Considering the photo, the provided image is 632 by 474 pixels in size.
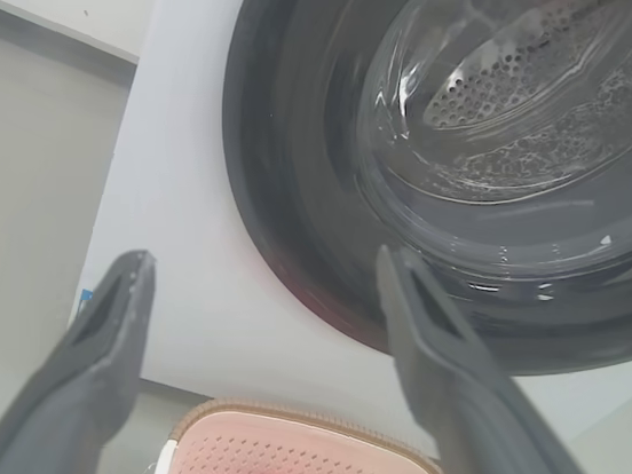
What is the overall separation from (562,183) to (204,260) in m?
0.32

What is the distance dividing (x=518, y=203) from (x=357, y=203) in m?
0.15

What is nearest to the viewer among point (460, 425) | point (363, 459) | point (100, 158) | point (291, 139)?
point (460, 425)

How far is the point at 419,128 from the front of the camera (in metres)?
0.45

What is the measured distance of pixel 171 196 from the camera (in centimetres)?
46.6

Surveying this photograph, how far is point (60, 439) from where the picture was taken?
7.0 centimetres

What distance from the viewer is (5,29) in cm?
110.0

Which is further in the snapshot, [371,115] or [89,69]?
[89,69]

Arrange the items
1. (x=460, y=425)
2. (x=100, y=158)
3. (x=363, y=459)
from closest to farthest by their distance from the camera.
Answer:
1. (x=460, y=425)
2. (x=363, y=459)
3. (x=100, y=158)

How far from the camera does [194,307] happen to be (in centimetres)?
55.2

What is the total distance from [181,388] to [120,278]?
1.919 ft

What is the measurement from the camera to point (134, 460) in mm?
585

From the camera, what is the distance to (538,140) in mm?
467

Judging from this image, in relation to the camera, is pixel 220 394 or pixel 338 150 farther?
pixel 220 394

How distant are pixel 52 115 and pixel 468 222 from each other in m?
0.81

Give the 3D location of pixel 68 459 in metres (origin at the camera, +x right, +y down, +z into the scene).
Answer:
(-0.031, 0.028, 0.069)

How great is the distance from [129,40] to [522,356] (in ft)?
3.10

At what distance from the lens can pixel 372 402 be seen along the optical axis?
652 mm

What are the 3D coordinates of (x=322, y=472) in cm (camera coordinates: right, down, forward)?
(0.7, 25.0, 59.7)

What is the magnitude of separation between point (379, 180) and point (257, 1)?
17.8 cm

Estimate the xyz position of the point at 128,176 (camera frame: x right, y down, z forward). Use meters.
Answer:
(-0.155, -0.049, 0.456)

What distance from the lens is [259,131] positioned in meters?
0.40

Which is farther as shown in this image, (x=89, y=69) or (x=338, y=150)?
(x=89, y=69)
